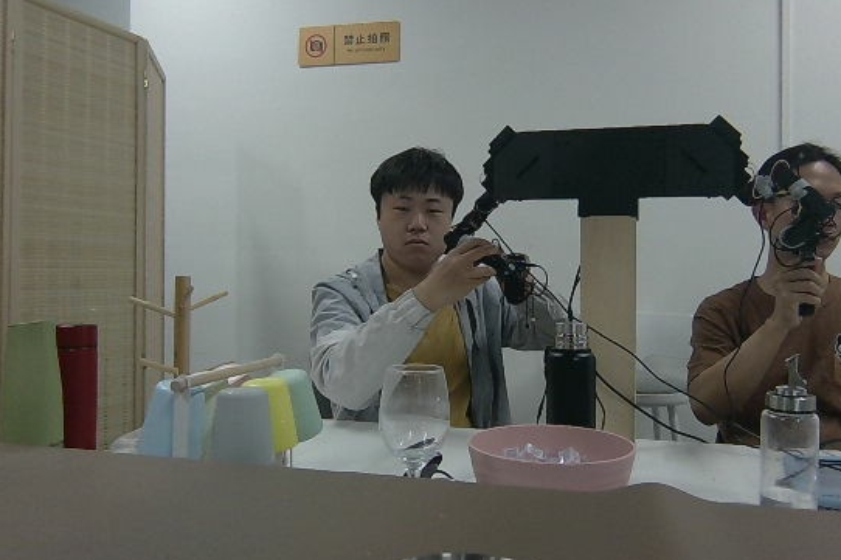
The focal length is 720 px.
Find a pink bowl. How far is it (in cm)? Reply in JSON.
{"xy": [602, 469], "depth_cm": 76.7}
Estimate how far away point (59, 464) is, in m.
0.716
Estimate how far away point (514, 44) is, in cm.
258.7
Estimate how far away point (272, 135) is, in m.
2.777
